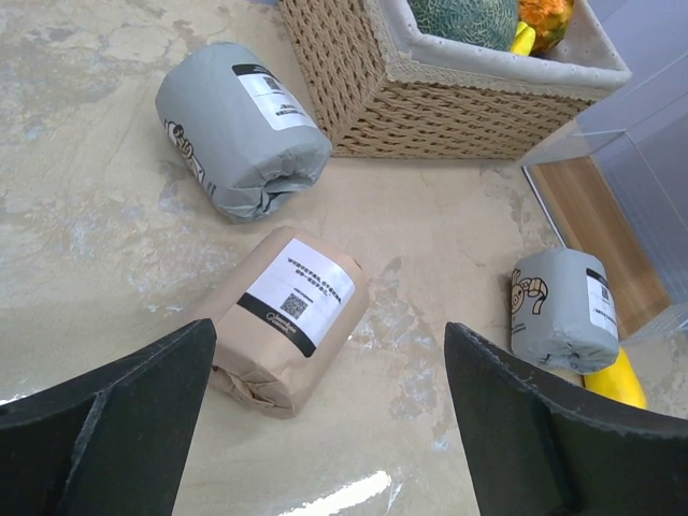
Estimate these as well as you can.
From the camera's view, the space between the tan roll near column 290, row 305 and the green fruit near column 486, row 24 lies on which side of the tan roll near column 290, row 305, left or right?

right

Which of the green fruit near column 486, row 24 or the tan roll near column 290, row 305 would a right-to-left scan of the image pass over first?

the green fruit

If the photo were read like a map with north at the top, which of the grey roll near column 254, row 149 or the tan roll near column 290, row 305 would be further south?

the tan roll

